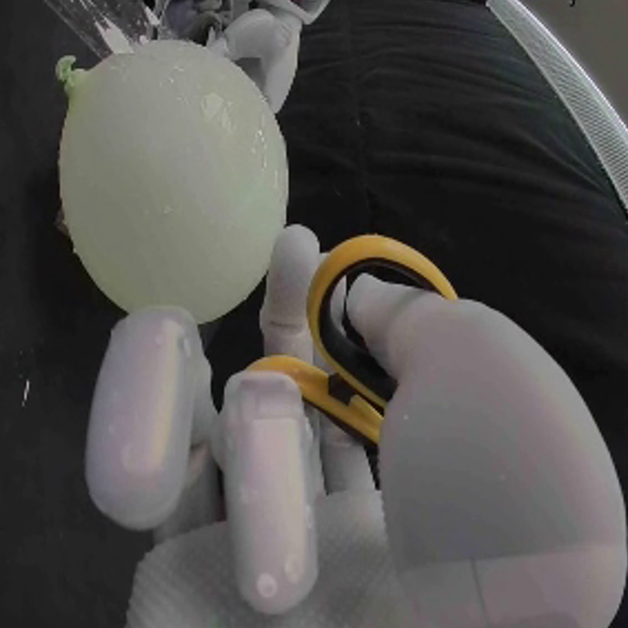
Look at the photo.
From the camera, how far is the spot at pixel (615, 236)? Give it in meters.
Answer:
About 0.853 m
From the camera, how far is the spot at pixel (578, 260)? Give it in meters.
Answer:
About 0.809 m
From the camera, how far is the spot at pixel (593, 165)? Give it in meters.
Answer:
About 1.022 m
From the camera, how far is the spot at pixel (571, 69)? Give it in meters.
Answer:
About 1.100 m
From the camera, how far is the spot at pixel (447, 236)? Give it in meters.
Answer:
About 0.832 m
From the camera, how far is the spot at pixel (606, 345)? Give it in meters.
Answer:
About 0.689 m
